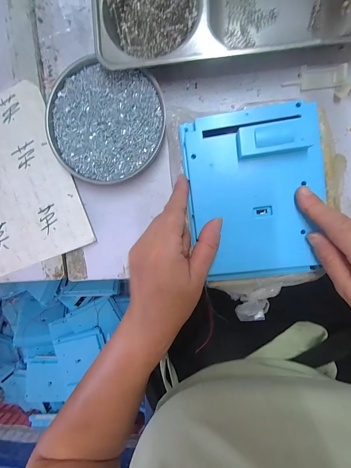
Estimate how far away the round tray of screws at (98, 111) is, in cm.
28.4
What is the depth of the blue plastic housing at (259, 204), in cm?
22.9
